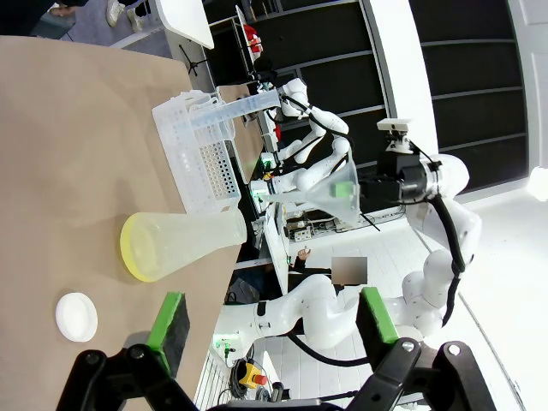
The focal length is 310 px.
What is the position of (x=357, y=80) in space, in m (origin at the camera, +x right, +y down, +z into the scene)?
(1.180, -1.809, 3.935)

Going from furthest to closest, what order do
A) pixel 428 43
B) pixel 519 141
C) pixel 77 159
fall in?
pixel 519 141
pixel 428 43
pixel 77 159

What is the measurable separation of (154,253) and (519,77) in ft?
19.214

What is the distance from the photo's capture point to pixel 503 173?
4399 mm

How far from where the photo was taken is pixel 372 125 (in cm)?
420.9

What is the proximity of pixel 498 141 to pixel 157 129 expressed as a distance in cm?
548.6

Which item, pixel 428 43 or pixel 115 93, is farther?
pixel 428 43

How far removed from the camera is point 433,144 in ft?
13.558

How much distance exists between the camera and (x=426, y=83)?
12.263 feet

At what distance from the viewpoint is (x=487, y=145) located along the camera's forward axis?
4.184 m

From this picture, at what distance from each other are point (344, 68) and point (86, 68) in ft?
13.533

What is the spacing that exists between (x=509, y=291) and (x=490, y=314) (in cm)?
46.1

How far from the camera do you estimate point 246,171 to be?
1919 millimetres

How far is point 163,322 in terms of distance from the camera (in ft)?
0.359

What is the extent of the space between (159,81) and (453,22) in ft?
15.283

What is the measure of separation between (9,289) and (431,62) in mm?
4780

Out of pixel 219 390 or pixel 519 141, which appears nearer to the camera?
pixel 219 390

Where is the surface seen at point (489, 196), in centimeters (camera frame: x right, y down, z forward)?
(384.1, -26.1, 454.6)

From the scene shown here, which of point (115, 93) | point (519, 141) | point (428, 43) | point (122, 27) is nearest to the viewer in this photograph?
point (115, 93)

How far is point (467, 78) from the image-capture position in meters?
3.714

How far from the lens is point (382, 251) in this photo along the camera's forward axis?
430.2cm

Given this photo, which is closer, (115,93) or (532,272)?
(115,93)

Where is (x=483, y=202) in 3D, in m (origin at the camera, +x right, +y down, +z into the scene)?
(3.608, -0.150, 4.447)
